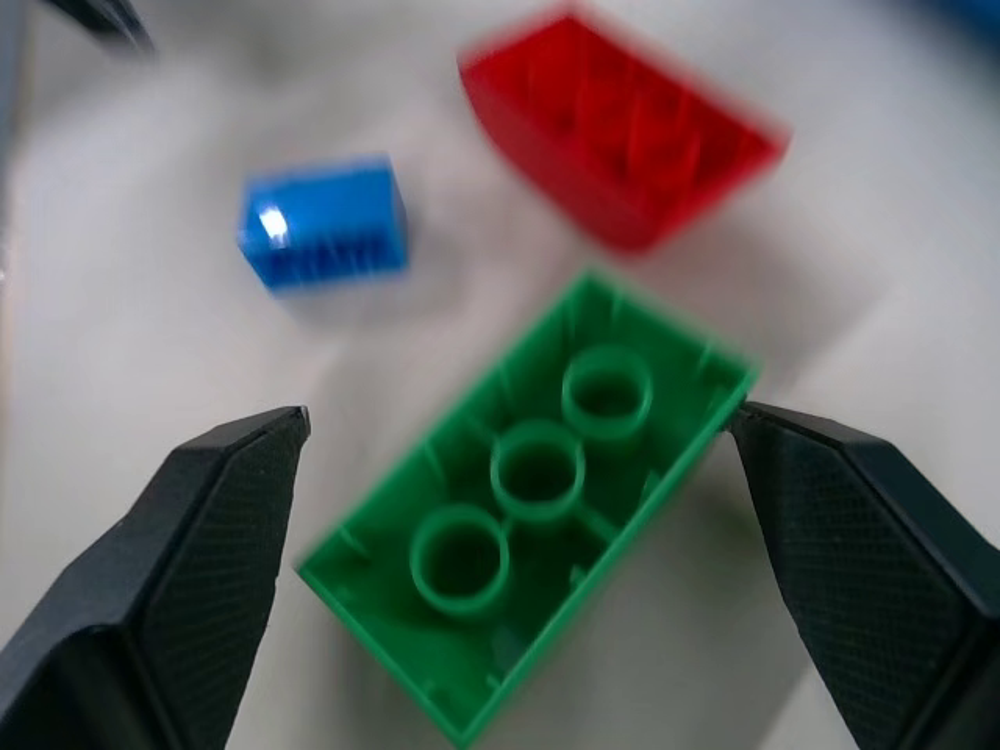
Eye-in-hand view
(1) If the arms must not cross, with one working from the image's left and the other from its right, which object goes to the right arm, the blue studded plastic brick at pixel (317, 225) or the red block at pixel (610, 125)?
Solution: the red block
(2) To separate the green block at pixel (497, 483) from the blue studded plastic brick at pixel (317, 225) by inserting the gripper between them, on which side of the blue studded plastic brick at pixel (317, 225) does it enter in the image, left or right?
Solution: right
